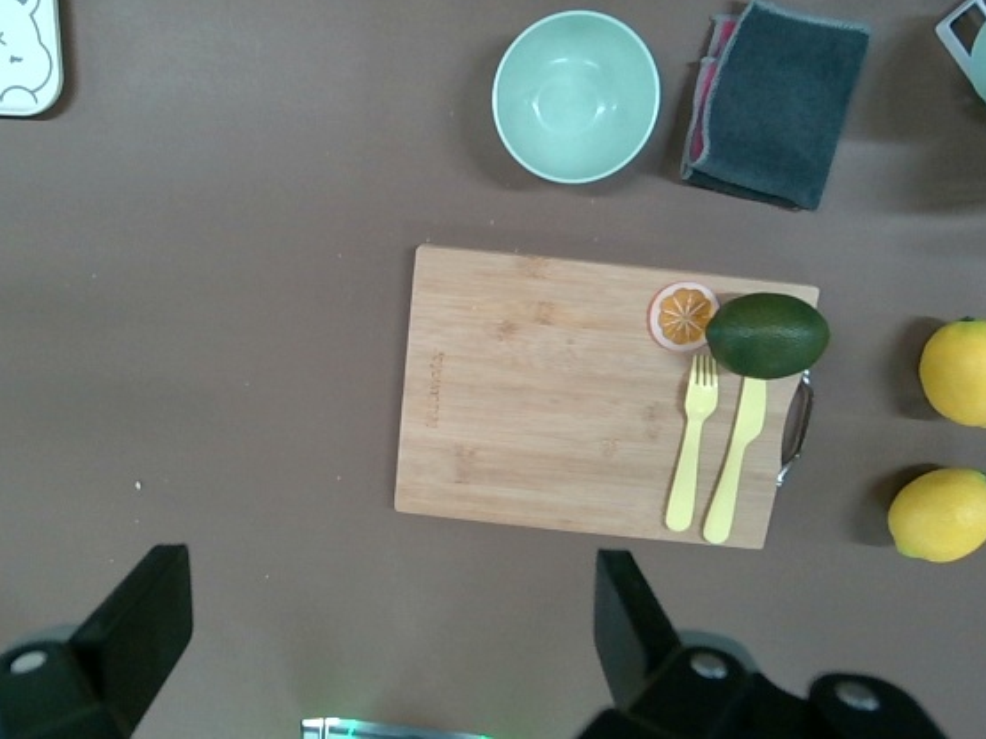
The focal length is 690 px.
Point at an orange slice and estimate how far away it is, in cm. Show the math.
Pixel: (683, 308)
Edges: (668, 346), (694, 282)
Size in pixels = √((694 - 668)² + (346 - 282)²) = 69 px
Actual size ≈ 5.6 cm
Depth = focal length × actual size / size in pixels = 690 × 5.6 / 69 = 56.0 cm
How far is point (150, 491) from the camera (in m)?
0.637
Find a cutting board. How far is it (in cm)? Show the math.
Pixel: (544, 420)
Edges: (591, 531), (618, 264)
Size in pixels = √((618 - 591)² + (531 - 264)²) = 268 px
Actual size ≈ 23.7 cm
Depth = focal length × actual size / size in pixels = 690 × 23.7 / 268 = 61.0 cm
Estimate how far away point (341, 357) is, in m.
0.599
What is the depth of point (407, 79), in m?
0.548
